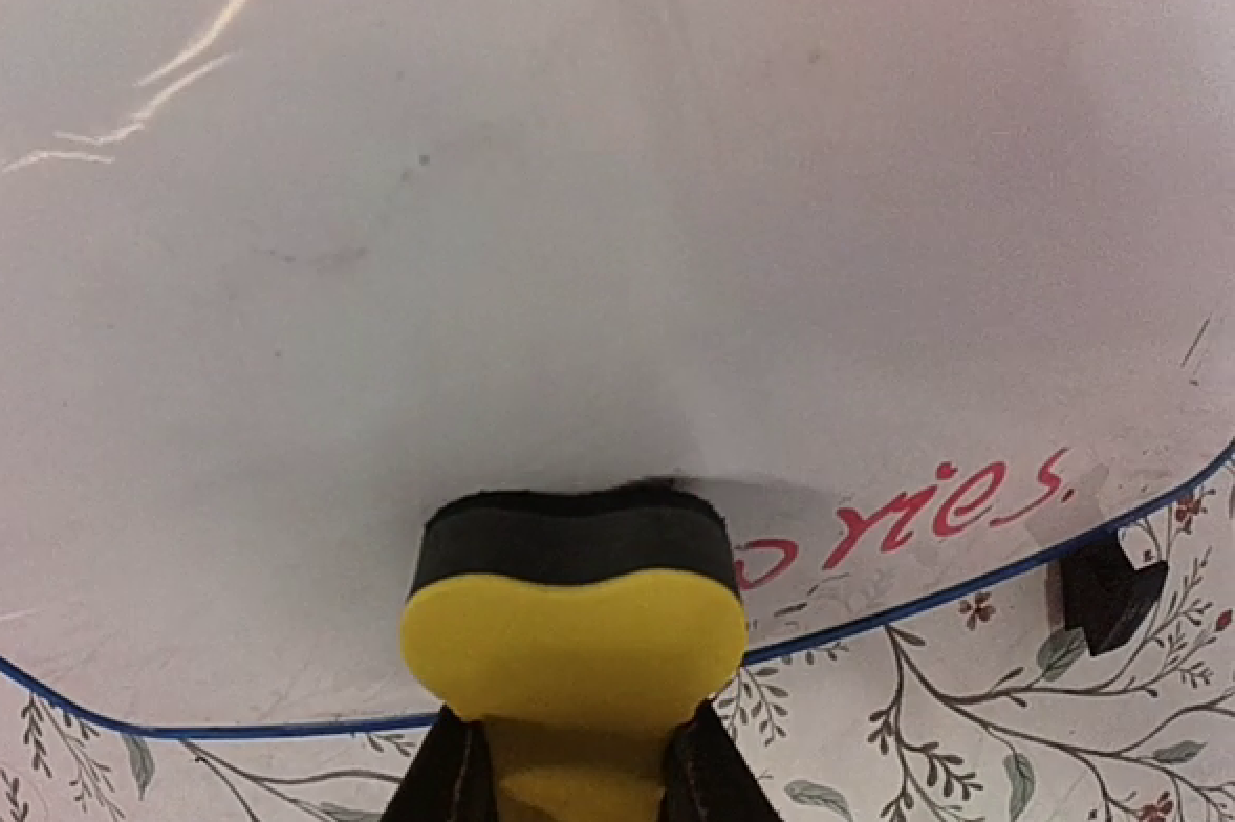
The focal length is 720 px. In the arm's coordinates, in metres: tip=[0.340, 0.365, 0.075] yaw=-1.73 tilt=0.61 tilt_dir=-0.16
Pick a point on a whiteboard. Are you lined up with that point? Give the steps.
Whiteboard: pixel (523, 152)
Going straight down, the gripper lands at: (577, 702)
Offset right in the picture ≈ -0.004 m
Offset up in the picture ≈ 0.060 m
Picture right, in the arm's axes = (cos(yaw), sin(yaw)) = (cos(-1.73), sin(-1.73)) = (-0.159, -0.987)
Picture up, in the arm's axes = (-sin(yaw), cos(yaw)) = (0.987, -0.159)
Move = offset right × picture right + offset up × picture up = -0.004 × (-0.159, -0.987) + 0.060 × (0.987, -0.159) = (0.060, -0.006) m
New position = tip + move = (0.340, 0.365) + (0.060, -0.006) = (0.400, 0.359) m
Length of the move = √(0.060² + (-0.006)²) = 0.060 m
Lined up (within 0.02 m)? 0.060 ≥ 0.02, so no
